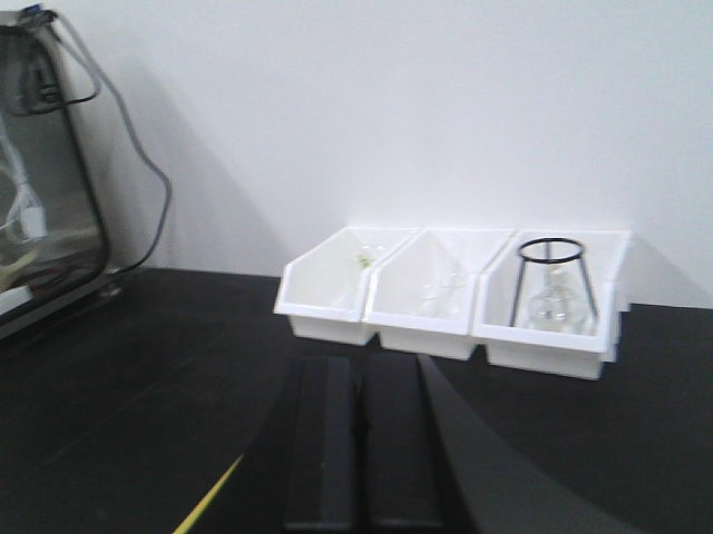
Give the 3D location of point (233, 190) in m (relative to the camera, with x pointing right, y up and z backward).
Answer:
(-0.245, 0.114, -1.097)

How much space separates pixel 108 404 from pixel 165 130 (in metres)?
0.584

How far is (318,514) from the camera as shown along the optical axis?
7.0cm

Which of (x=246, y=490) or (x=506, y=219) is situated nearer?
(x=246, y=490)

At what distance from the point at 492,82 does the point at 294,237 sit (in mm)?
475

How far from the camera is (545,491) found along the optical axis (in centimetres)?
7.2

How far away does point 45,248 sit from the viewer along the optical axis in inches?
41.77

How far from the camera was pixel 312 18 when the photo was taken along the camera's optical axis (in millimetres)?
874

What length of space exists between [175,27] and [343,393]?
1067 millimetres

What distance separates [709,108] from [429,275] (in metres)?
0.432

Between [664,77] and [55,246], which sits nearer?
[664,77]

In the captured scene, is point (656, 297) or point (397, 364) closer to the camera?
point (397, 364)

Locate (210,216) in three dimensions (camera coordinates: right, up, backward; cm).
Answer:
(-30.7, 6.7, -115.7)

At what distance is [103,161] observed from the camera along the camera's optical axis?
125.7cm

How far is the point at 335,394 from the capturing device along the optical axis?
10.0cm

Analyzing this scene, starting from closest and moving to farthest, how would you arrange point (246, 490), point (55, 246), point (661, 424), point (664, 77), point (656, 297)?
point (246, 490) < point (661, 424) < point (664, 77) < point (656, 297) < point (55, 246)

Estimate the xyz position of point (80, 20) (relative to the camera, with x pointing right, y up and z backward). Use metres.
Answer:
(-0.563, 0.466, -1.133)

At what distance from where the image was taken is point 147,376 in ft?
2.697

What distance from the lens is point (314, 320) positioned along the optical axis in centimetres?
81.9

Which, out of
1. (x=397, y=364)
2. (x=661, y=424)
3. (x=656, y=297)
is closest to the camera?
(x=397, y=364)

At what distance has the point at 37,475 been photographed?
2.116ft

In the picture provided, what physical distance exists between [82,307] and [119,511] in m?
0.661

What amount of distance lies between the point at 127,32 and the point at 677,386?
1.092m
